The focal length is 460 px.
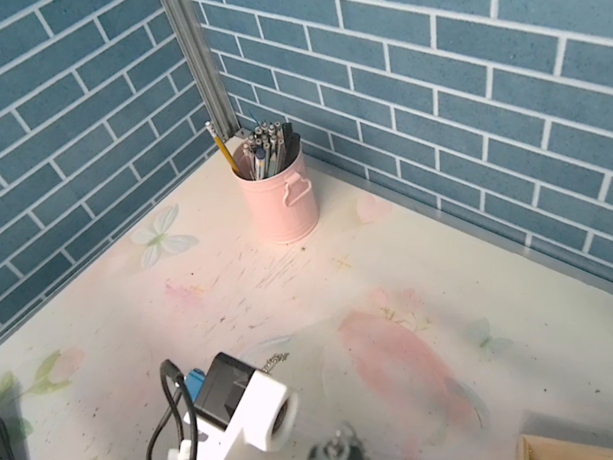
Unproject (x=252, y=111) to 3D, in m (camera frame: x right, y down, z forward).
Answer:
(-0.093, -0.196, 0.806)

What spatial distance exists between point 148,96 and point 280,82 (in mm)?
222

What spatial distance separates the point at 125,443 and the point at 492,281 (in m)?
0.45

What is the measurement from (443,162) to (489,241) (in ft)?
0.37

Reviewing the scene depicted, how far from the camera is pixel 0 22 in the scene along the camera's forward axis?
56.1 cm

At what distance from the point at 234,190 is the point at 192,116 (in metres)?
0.18

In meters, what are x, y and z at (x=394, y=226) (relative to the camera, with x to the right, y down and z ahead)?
(0.122, -0.006, 0.627)

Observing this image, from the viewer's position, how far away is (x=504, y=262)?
0.56 metres

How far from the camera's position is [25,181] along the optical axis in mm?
655

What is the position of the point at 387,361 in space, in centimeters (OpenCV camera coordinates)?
(9.1, 13.4, 51.6)

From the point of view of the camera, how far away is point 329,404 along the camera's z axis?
0.50 meters

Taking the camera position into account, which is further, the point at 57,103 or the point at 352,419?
the point at 57,103

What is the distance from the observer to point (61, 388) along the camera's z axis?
1.919 ft

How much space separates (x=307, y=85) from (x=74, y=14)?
1.070 ft

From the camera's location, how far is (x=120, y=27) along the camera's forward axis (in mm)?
670

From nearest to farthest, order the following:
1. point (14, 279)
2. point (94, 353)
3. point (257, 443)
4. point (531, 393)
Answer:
point (257, 443)
point (531, 393)
point (94, 353)
point (14, 279)

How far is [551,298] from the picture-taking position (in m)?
0.52

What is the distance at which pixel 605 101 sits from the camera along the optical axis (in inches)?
15.38

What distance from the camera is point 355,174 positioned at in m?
0.72

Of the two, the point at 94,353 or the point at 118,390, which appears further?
the point at 94,353

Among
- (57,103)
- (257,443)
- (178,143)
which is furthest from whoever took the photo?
(178,143)

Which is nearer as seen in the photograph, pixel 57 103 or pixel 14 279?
pixel 57 103

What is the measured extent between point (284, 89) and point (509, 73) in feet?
1.16
